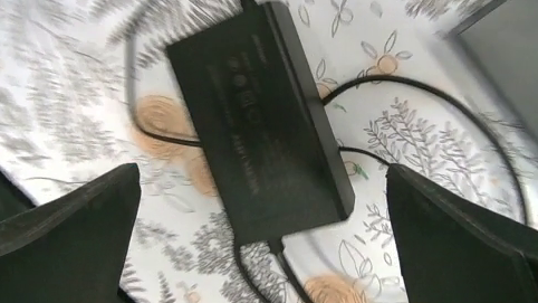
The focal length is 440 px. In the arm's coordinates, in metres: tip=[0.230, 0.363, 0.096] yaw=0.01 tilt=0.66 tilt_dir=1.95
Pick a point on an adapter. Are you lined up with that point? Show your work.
Adapter: pixel (260, 125)
Spot straight below the gripper: (293, 134)
Offset right in the picture ≈ -0.016 m
Offset up in the picture ≈ 0.002 m
Picture right, in the arm's axes = (cos(yaw), sin(yaw)) = (cos(0.01), sin(0.01)) = (1.000, 0.010)
Picture up, in the arm's axes = (-sin(yaw), cos(yaw)) = (-0.010, 1.000)
Move = offset right × picture right + offset up × picture up = -0.016 × (1.000, 0.010) + 0.002 × (-0.010, 1.000) = (-0.016, 0.002) m
New position = tip + move = (0.230, 0.363) + (-0.016, 0.002) = (0.214, 0.365) m
Distance to move = √((-0.016)² + 0.002²) = 0.016 m
Lined up (within 0.02 m)? 0.016 < 0.02, so yes
